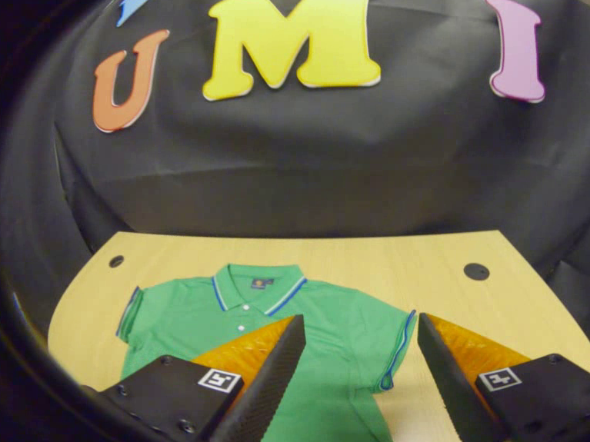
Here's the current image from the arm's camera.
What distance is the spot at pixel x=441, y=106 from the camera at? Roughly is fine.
I'd say 35 centimeters.

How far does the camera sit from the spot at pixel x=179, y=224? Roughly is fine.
Its depth is about 60 centimeters.

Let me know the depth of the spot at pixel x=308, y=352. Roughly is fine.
30 centimeters from the camera.

